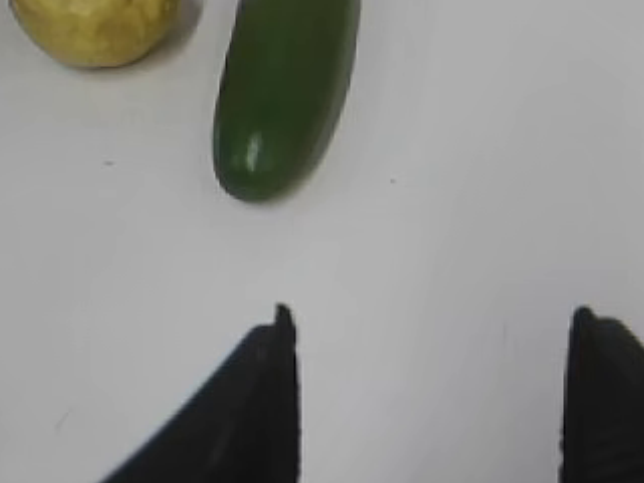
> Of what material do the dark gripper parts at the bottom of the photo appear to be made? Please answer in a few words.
Black plastic or rubber
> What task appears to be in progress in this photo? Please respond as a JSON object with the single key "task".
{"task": "picking up or moving produce on a white surface"}
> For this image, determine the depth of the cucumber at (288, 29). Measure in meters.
~0.397 m
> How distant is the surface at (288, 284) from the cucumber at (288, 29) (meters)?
~0.102 m
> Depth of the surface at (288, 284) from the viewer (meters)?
~0.388 m
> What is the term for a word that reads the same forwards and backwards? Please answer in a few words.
A palindrome
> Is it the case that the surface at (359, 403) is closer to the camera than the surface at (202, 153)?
yes
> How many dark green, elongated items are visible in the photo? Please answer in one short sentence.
There is one such item.
